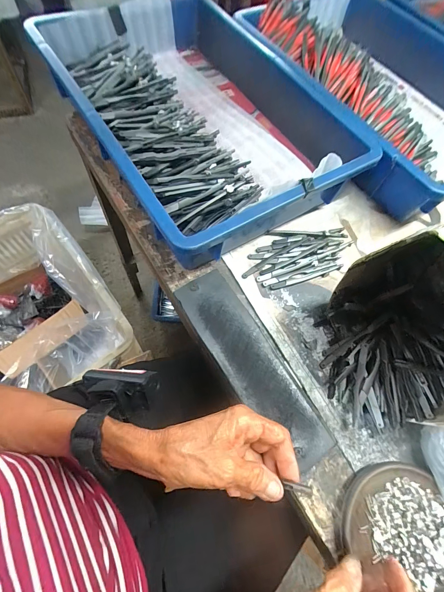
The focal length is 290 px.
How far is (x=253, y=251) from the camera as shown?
36.3 cm

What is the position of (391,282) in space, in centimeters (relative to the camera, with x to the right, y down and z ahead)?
(16.8, -1.3, 29.4)

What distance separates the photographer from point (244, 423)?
0.223m

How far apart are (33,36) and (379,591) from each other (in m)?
0.663

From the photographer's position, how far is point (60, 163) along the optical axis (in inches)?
42.41

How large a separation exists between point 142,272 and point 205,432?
835mm

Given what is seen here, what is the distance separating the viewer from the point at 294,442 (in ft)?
0.886

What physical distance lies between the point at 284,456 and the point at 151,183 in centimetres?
29.4

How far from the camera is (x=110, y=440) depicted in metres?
0.218

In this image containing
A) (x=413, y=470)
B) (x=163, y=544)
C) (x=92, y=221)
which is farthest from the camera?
(x=92, y=221)

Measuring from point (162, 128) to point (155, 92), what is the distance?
0.047 m

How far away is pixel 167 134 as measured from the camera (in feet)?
1.101

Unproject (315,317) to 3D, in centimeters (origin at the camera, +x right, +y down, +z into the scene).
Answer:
(10.7, 2.5, 33.7)

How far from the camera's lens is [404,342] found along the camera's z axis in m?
0.280

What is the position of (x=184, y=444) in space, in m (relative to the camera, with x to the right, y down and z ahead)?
(-0.027, 0.108, 0.206)

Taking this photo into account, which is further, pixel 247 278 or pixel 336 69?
pixel 336 69

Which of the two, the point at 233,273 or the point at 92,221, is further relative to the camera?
the point at 92,221

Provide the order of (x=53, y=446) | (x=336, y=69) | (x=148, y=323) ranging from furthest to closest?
(x=148, y=323)
(x=336, y=69)
(x=53, y=446)

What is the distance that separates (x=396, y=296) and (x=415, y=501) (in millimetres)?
184

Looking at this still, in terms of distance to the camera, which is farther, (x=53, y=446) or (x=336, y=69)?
(x=336, y=69)

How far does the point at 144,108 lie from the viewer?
347 mm

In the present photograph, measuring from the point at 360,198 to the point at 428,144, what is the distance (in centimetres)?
11.7

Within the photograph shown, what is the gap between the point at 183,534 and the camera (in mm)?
334
